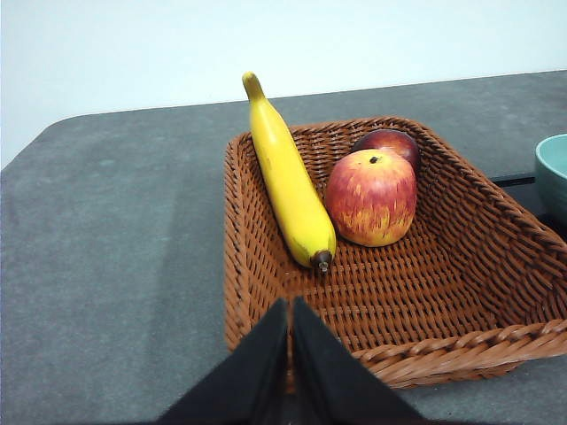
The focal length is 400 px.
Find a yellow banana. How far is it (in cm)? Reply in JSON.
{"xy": [299, 212], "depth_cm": 29.4}
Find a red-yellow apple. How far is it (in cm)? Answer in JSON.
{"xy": [370, 195], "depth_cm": 28.7}
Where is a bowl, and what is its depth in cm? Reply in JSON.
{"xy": [550, 150], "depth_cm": 36.0}
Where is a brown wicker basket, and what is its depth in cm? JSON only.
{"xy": [462, 300], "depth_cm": 27.2}
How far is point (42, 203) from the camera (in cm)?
42.8
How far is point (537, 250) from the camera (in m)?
0.240
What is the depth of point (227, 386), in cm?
7.6
